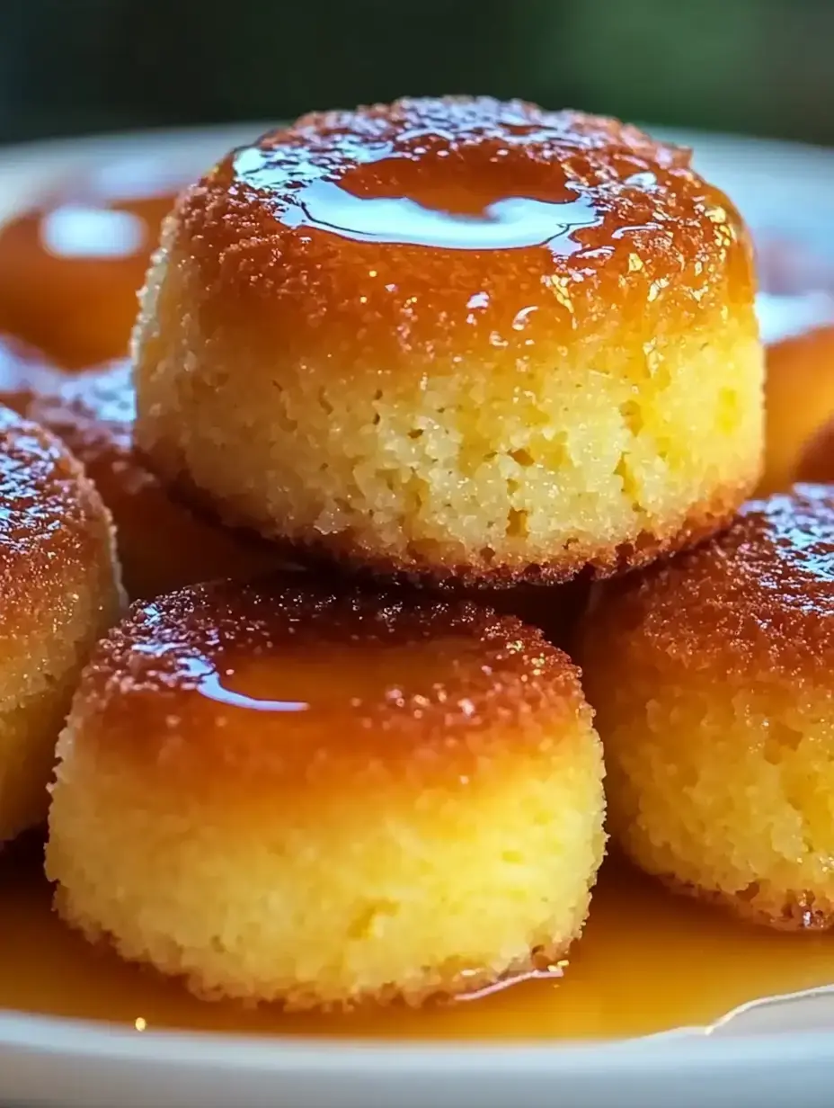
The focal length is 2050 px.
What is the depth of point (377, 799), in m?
0.177
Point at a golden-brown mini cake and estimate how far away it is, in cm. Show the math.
Location: (456, 342)
Edge pixels: (137, 324), (758, 363)
Apparent size = √((758 - 137)² + (363 - 324)²) = 622 px
Physical size ≈ 6.0 cm
Depth = focal length × physical size / apparent size = 2050 × 6.0 / 622 = 19.8 cm
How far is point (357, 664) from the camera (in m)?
0.189
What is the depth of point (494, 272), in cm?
19.3
